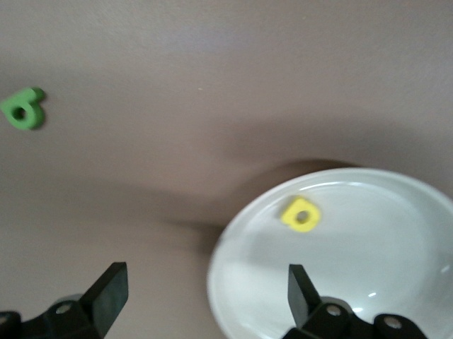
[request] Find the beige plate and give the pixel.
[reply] (382, 282)
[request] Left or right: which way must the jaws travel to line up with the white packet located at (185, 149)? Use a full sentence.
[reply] There isn't a white packet in this view.
